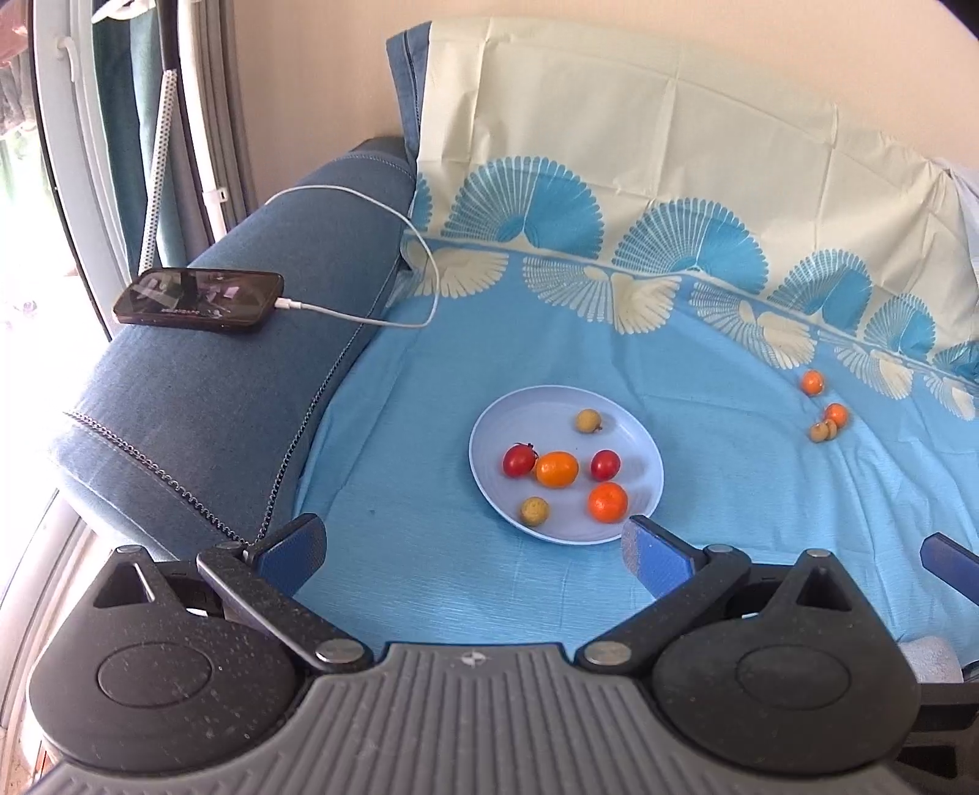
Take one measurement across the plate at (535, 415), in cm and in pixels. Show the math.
Physical span ≈ 19.3 cm
Edges: (469, 442), (662, 488)
Span in the image = √((662 − 469)² + (488 − 442)²) = 198 px
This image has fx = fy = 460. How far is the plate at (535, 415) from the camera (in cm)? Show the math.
Depth = focal length × physical span / span in the image = 460 × 19.3 / 198 = 44.8 cm
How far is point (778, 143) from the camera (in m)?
0.53
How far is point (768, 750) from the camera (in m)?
0.03
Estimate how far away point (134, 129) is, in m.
0.54
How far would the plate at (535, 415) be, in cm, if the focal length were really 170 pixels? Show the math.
Depth = focal length × physical span / span in the image = 170 × 19.3 / 198 = 16.6 cm
